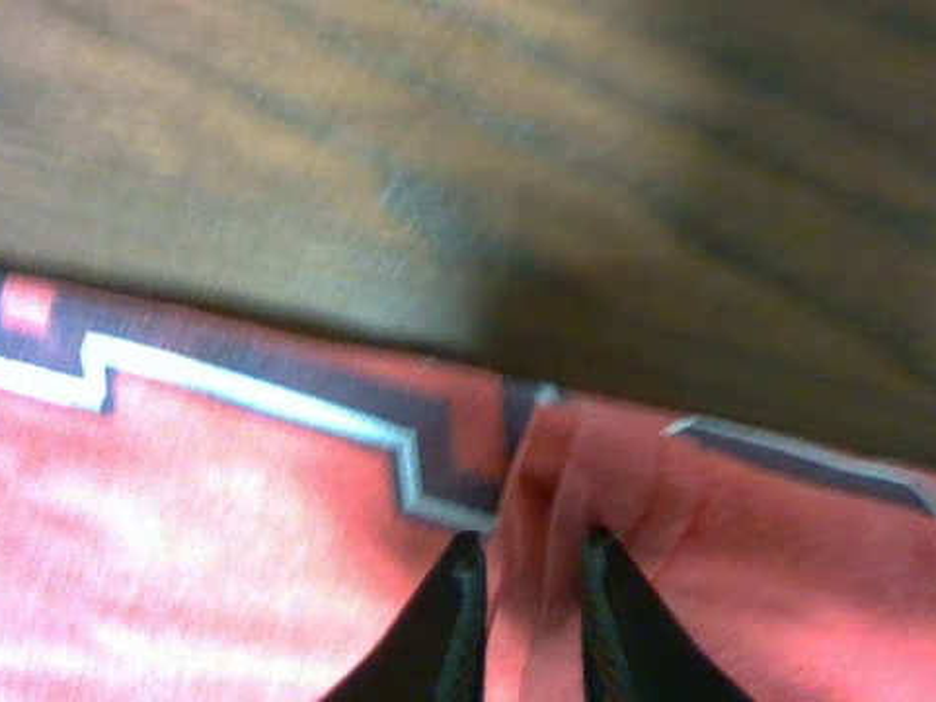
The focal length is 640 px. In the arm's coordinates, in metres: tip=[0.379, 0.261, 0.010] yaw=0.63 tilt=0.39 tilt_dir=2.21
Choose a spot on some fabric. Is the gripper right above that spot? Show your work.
Fabric: pixel (203, 480)
Going straight down, the gripper lands at: (527, 565)
Offset right in the picture ≈ -0.052 m
Offset up in the picture ≈ 0.013 m
Picture right, in the arm's axes = (cos(yaw), sin(yaw)) = (cos(0.63), sin(0.63)) = (0.808, 0.589)
Picture up, in the arm's axes = (-sin(yaw), cos(yaw)) = (-0.589, 0.808)
Move = offset right × picture right + offset up × picture up = -0.052 × (0.808, 0.589) + 0.013 × (-0.589, 0.808) = (-0.050, -0.020) m
New position = tip + move = (0.379, 0.261) + (-0.050, -0.020) = (0.329, 0.241) m
Length of the move = √((-0.050)² + (-0.020)²) = 0.054 m
Lined up (within 0.02 m)? 0.054 ≥ 0.02, so no
